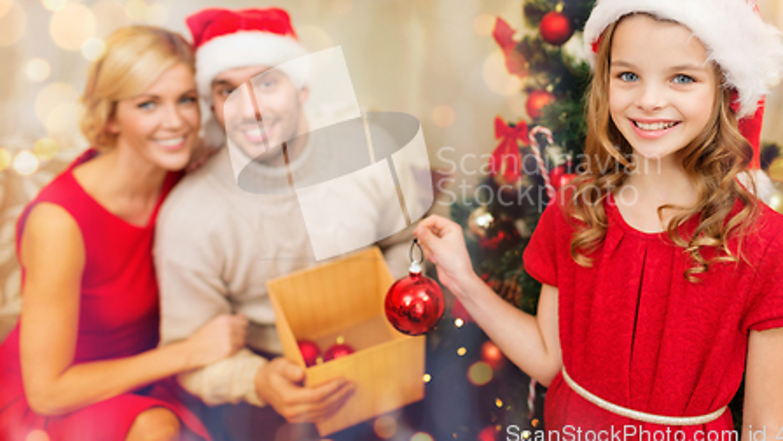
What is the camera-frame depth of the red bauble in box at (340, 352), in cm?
109.3
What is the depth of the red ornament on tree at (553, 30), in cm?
103.0
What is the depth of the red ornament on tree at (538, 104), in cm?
109.3
